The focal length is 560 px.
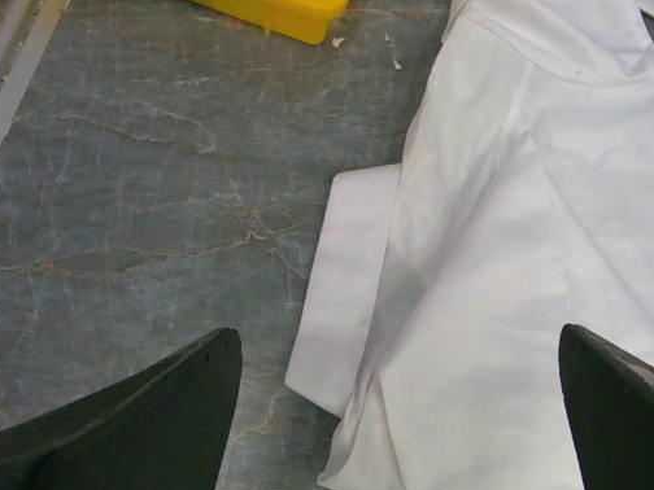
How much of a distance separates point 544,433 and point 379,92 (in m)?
0.26

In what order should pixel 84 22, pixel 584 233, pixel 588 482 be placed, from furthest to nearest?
pixel 84 22 → pixel 584 233 → pixel 588 482

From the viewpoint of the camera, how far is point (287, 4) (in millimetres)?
368

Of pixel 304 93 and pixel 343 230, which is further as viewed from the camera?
pixel 304 93

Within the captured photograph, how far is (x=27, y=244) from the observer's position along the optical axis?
37.1 centimetres

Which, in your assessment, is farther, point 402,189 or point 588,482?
point 402,189

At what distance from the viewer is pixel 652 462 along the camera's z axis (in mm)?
85

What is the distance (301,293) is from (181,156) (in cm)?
12.3

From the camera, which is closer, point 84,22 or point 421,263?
point 421,263

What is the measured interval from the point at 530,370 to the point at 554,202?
0.12 meters

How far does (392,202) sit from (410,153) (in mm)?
36

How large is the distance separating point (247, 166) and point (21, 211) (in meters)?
0.14

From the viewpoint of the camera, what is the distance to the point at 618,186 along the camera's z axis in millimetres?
407

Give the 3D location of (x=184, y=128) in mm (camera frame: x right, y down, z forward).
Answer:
(-94, -78, 399)

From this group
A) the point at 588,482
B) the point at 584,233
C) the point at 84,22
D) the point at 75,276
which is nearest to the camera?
the point at 588,482

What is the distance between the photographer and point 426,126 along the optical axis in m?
0.39

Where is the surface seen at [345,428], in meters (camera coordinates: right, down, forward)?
(0.011, 0.104, 0.316)

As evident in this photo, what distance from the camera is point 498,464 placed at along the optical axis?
32.4 cm

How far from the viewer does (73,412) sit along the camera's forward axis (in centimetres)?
9.6

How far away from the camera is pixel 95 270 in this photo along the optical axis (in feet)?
1.21

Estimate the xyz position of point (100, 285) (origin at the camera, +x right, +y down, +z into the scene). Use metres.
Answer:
(-0.138, 0.026, 0.366)

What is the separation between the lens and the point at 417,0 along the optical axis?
0.44 meters

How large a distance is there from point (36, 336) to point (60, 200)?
8.6 centimetres
